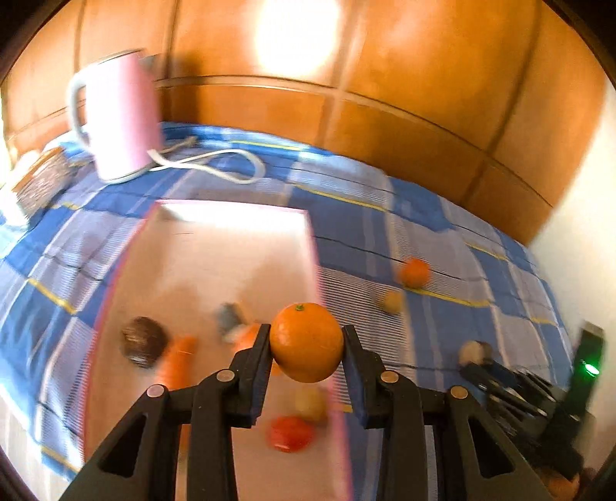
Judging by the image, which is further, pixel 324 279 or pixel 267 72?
pixel 267 72

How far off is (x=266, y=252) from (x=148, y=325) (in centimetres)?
14.9

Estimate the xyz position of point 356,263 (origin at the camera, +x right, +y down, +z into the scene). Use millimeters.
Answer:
(63, -7, 291)

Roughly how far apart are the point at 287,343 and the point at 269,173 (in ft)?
1.132

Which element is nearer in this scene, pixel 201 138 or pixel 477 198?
pixel 201 138

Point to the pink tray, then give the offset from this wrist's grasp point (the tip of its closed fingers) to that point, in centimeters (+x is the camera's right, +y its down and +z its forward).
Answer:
(231, 239), offset (-8.6, -6.9, 13.3)

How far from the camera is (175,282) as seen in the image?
21.1 cm

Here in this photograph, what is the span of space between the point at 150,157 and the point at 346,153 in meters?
0.399

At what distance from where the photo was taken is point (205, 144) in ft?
1.462

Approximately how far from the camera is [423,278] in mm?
268

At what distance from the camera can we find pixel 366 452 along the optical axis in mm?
146

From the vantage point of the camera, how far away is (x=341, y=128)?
1.410 feet

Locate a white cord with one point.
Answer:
(241,180)

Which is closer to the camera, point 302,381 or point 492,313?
point 302,381

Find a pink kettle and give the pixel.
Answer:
(119,120)

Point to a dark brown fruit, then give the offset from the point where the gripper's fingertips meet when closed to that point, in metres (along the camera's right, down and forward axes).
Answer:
[143, 341], offset (-0.124, 0.021, 0.013)

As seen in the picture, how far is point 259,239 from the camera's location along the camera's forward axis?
0.894ft

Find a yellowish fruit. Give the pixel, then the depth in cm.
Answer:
[311, 403], 14.9 cm

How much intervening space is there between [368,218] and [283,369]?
308mm

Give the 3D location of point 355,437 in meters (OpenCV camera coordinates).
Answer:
(0.040, 0.137, 0.154)

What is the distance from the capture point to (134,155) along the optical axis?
29.5cm

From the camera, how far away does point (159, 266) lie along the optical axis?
217 millimetres

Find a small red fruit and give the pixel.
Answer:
(291, 434)
